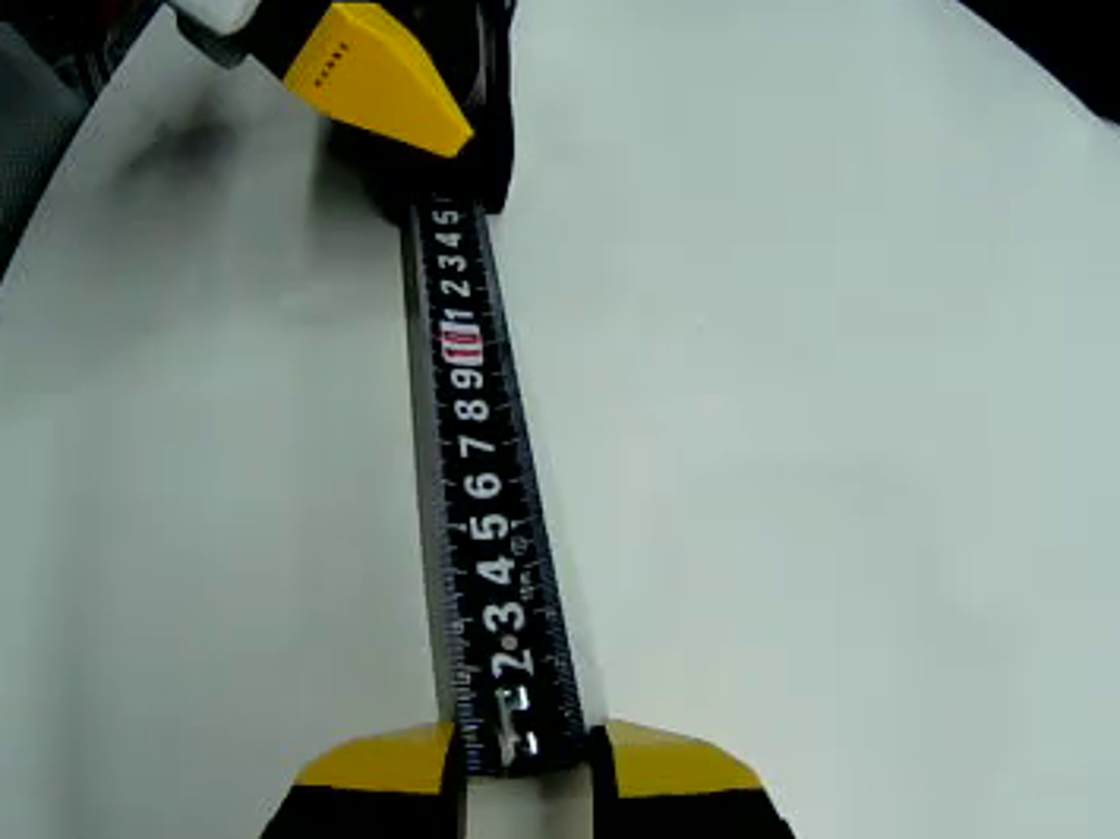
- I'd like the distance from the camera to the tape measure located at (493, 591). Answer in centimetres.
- 12.9 cm.
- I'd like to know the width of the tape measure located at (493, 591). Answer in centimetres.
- 2.5 cm.
